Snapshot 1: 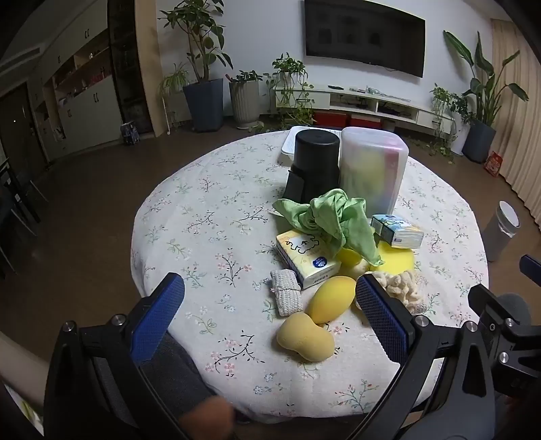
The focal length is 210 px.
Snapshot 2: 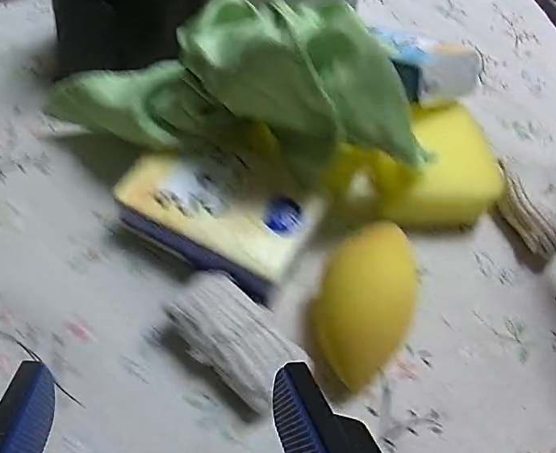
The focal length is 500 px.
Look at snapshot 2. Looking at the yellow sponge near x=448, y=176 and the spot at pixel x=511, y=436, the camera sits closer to the spot at pixel x=511, y=436.
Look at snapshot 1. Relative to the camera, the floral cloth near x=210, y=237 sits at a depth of 0.302 m.
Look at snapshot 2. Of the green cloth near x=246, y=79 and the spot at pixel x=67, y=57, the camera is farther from the spot at pixel x=67, y=57.
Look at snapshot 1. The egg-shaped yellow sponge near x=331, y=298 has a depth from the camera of 0.191 m.
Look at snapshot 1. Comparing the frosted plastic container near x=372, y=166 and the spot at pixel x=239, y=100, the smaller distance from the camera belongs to the frosted plastic container near x=372, y=166.
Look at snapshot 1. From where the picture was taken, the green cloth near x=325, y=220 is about 0.220 m away.
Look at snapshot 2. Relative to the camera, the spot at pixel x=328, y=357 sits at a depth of 0.177 m.
